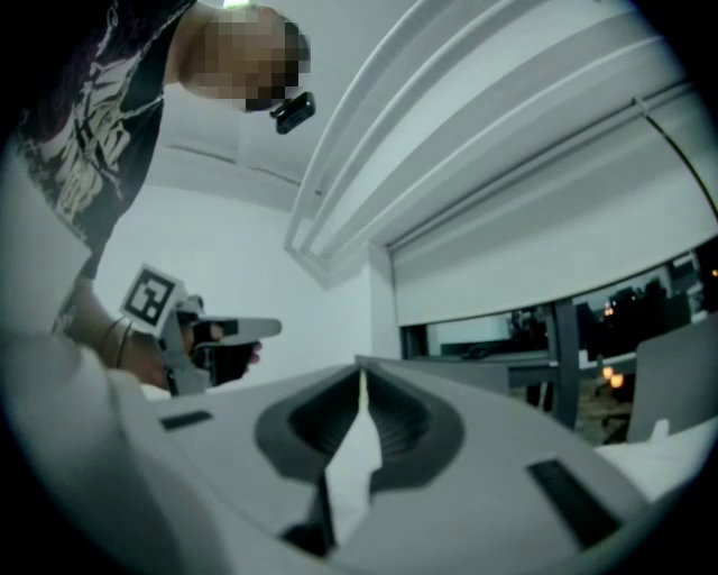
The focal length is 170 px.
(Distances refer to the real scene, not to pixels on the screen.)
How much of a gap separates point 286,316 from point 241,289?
0.489 m

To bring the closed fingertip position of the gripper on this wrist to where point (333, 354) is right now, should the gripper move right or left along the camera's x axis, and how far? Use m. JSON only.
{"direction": "left", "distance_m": 0.257}

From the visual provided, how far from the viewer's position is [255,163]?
184.5 centimetres

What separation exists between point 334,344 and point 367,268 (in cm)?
76.5

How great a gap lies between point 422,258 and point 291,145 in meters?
2.275

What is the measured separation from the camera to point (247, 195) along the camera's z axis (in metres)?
1.651

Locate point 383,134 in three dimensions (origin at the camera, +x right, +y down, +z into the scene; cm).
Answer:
(9.9, -74.2, 66.8)

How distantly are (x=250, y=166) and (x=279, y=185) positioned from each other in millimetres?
585

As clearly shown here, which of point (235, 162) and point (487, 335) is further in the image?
point (235, 162)

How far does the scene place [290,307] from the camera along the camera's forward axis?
1562mm

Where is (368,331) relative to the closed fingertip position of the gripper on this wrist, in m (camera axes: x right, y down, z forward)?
(0.043, 0.247, 0.955)

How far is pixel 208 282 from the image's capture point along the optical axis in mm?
1199

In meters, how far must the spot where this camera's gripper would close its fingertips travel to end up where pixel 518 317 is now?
0.856

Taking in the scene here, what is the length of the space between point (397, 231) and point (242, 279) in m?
1.418

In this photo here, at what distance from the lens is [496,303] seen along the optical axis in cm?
63.1

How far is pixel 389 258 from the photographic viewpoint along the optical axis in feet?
4.230

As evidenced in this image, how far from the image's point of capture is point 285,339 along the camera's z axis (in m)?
1.446

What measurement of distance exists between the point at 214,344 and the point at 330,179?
2611mm

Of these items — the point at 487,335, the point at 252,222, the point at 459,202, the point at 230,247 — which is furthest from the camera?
the point at 252,222

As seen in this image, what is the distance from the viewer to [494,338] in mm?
678

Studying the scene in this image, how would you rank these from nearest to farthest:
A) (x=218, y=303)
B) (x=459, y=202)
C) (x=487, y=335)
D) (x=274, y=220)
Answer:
(x=487, y=335) < (x=459, y=202) < (x=218, y=303) < (x=274, y=220)

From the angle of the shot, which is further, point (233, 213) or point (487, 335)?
point (233, 213)

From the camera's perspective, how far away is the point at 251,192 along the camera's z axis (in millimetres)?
1693

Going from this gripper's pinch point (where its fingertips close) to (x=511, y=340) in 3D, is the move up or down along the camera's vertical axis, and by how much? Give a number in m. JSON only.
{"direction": "down", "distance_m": 0.206}

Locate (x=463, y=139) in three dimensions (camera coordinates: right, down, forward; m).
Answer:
(0.503, -0.724, 0.613)

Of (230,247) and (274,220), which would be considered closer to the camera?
(230,247)

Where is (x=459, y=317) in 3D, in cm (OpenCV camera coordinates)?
(48.4, 16.2, 77.7)
